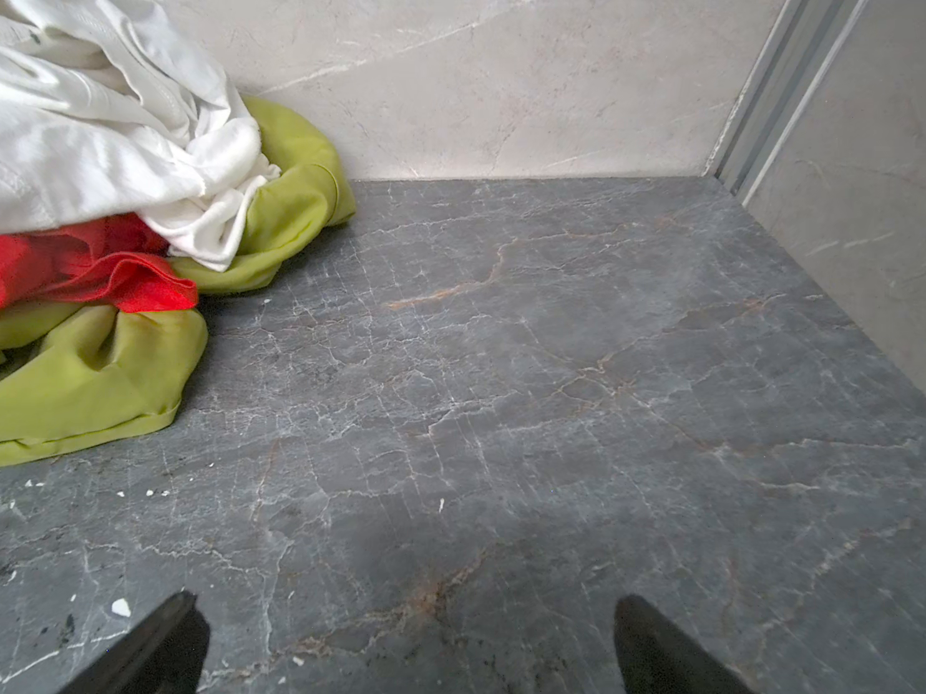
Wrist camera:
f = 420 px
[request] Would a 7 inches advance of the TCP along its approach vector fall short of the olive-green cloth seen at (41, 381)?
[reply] no
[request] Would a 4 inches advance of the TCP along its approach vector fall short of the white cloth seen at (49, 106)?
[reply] yes
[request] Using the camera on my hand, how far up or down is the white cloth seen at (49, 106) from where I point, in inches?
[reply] up 4.1 inches
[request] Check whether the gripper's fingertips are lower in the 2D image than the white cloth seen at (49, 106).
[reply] yes
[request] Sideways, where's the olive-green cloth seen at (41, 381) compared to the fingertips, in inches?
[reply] left 6.3 inches
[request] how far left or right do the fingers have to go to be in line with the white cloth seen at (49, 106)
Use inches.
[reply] left 6.4 inches
